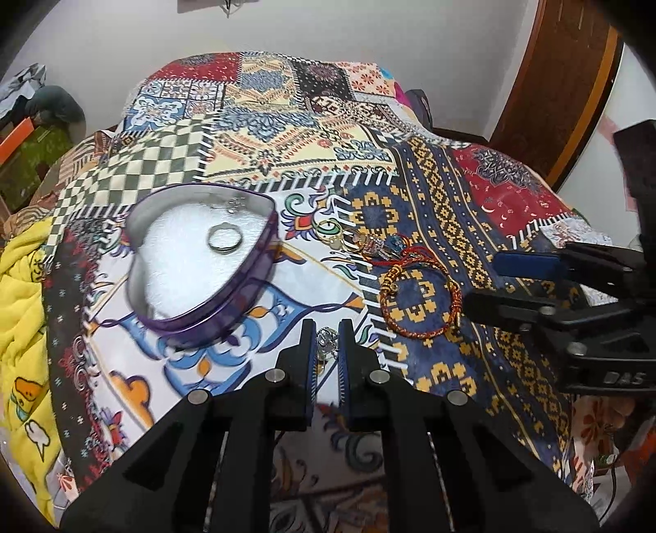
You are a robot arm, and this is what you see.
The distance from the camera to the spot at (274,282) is 5.9 in.
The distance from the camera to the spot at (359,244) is 7.2 in.
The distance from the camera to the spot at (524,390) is 4.5 in.
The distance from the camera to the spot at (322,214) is 7.5 in.
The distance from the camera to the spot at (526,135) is 49.3 in.
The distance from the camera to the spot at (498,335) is 6.0 in.
